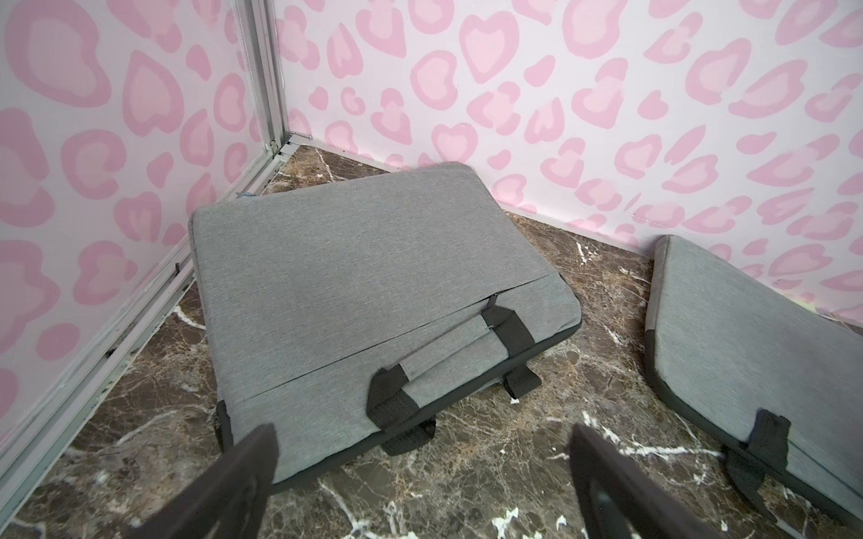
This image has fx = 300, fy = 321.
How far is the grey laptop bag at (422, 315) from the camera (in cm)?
32.6
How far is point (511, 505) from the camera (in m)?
0.28
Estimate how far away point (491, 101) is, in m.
0.43
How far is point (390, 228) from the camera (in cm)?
37.6
